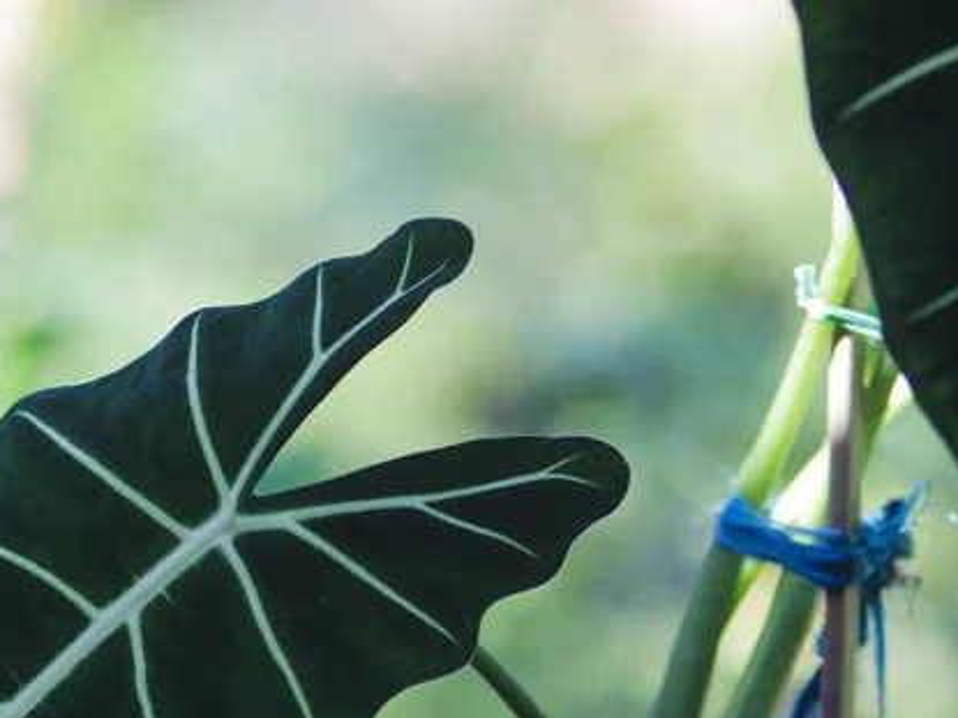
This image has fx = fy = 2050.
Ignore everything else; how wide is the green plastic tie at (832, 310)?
I'd put it at 4 millimetres.
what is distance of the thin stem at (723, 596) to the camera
578 millimetres.
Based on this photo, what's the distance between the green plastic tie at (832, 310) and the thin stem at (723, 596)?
Estimated: 89 millimetres.
